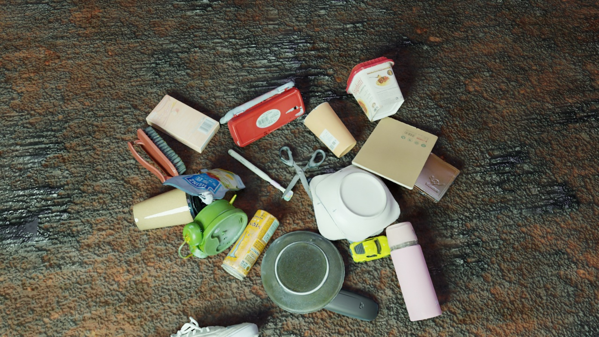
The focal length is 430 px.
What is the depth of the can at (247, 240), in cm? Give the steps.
Edges: (270, 213), (230, 274)
True size across the view ≈ 15.5 cm
Size in the image = √((270 − 230)² + (274 − 213)²) = 73 px
Distance = focal length × true size ÷ size in the image = 430 × 15.5 ÷ 73 = 91.3 cm
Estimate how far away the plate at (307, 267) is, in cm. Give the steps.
Edges: (260, 272), (344, 272)
True size across the view ≈ 17.8 cm
Size in the image = 344 − 260 = 84 px
Distance = focal length × true size ÷ size in the image = 430 × 17.8 ÷ 84 = 91.1 cm
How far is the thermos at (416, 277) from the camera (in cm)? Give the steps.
Edges: (397, 223), (427, 319)
True size across the view ≈ 21.4 cm
Size in the image = √((427 − 397)² + (319 − 223)²) = 101 px
Distance = focal length × true size ÷ size in the image = 430 × 21.4 ÷ 101 = 91.1 cm
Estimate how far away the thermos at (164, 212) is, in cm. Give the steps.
Edges: (135, 223), (200, 199)
True size across the view ≈ 14.8 cm
Size in the image = √((200 − 135)² + (223 − 199)²) = 69 px
Distance = focal length × true size ÷ size in the image = 430 × 14.8 ÷ 69 = 92.2 cm
